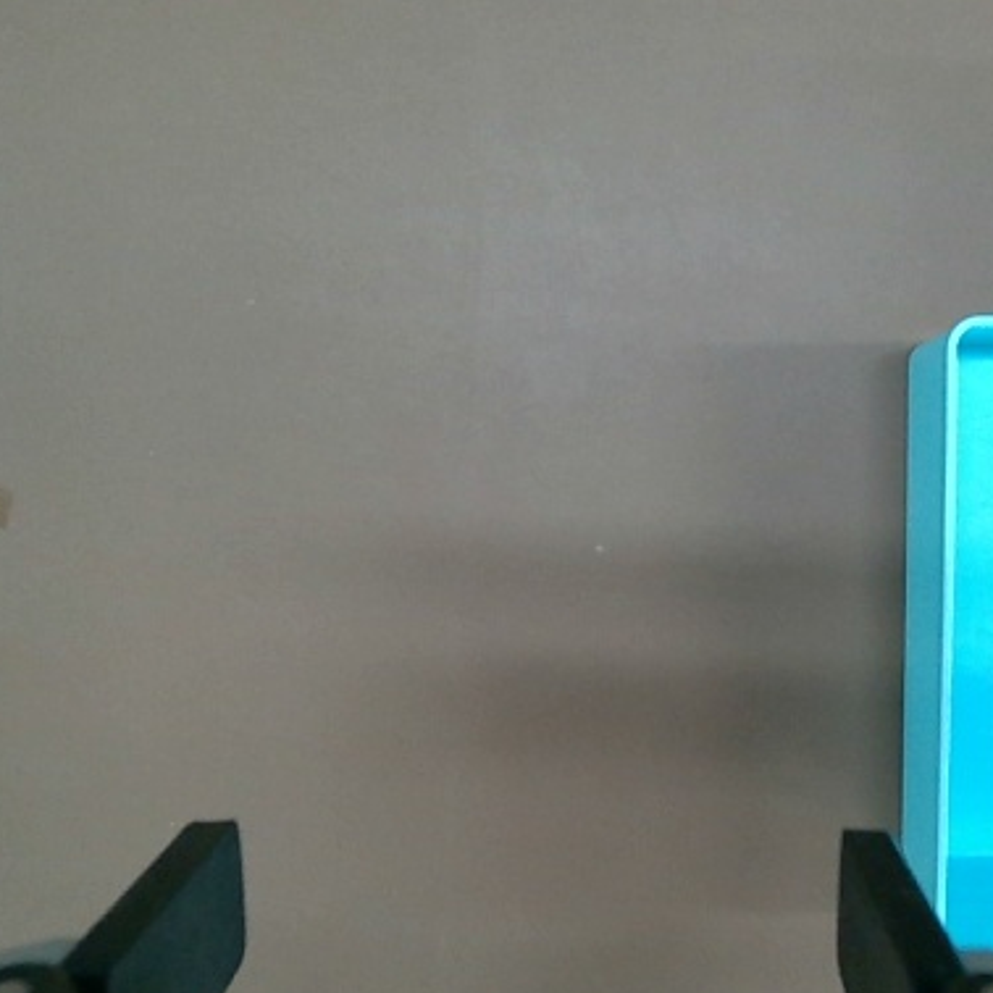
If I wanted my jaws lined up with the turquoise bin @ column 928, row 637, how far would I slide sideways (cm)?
17.4 right
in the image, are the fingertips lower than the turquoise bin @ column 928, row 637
yes
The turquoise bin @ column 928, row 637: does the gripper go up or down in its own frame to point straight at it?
down
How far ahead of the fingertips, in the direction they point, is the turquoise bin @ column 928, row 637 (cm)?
35.3
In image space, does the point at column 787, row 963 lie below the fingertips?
yes
